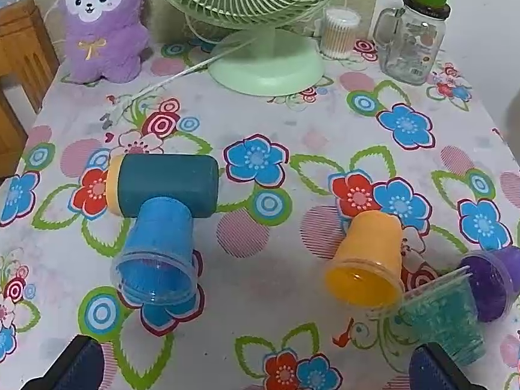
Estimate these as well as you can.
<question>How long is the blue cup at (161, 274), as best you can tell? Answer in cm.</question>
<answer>10.1 cm</answer>
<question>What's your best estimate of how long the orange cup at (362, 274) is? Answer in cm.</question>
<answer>8.9 cm</answer>
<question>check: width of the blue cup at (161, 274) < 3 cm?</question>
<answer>no</answer>
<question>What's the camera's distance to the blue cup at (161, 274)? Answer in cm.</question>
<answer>34.1 cm</answer>
